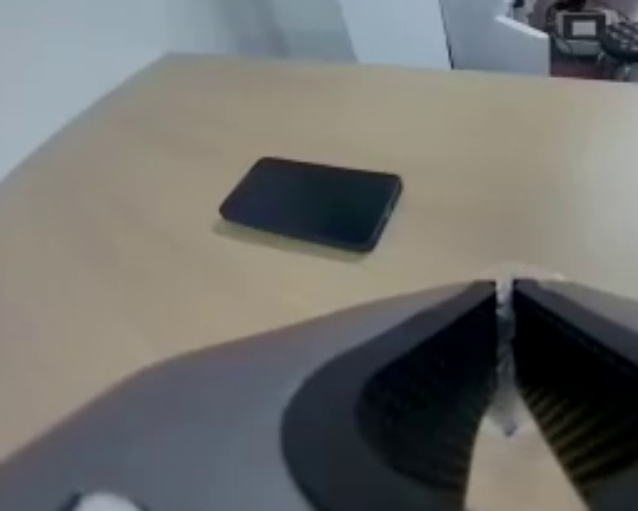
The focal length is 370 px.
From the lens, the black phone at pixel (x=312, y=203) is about 33 cm away.
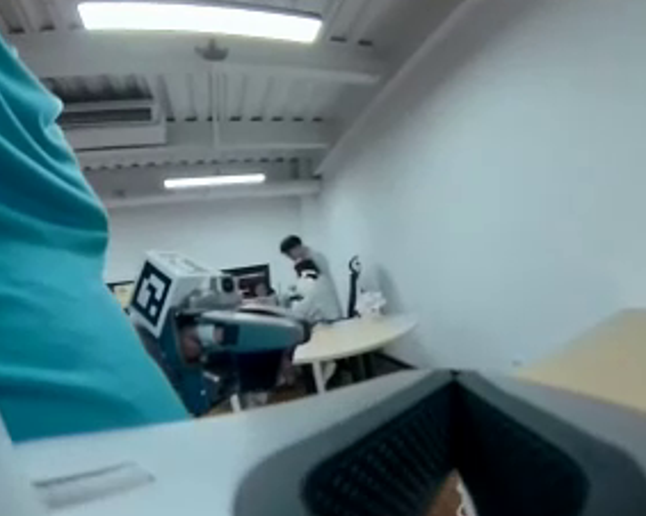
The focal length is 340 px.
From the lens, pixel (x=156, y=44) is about 220 cm away.
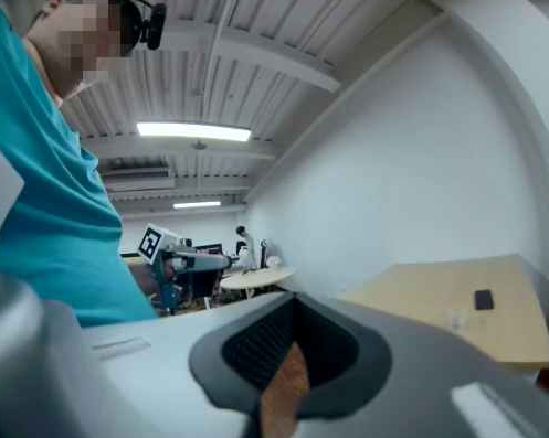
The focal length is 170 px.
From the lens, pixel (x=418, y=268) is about 93 cm away.
